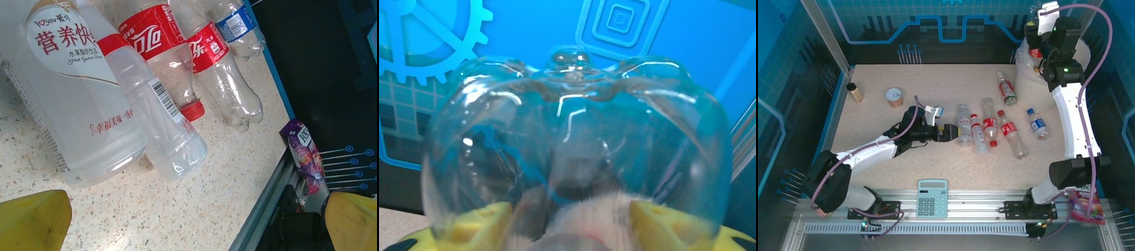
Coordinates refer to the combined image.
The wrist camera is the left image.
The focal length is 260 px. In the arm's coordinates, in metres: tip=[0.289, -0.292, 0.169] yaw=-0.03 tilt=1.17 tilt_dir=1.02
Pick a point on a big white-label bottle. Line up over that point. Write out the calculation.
Big white-label bottle: at (55, 64)
Spot straight below the gripper: (37, 218)
Error right in the image ≈ -0.034 m (measured parallel to the ground, though from here the point appears right of the landing spot)
Error up in the image ≈ 0.088 m
Image right, in the arm's axes = (cos(yaw), sin(yaw)) = (cos(-0.03), sin(-0.03)) = (1.000, -0.030)
Image up, in the arm's axes = (-sin(yaw), cos(yaw)) = (0.030, 1.000)
Move = error right × image right + error up × image up = -0.034 × (1.000, -0.030) + 0.088 × (0.030, 1.000) = (-0.031, 0.089) m
Target = tip + move = (0.289, -0.292) + (-0.031, 0.089) = (0.258, -0.203) m
Length of the move = √((-0.031)² + 0.089²) = 0.094 m
Lined up to begin with (within 0.02 m)? 0.094 ≥ 0.02, so no
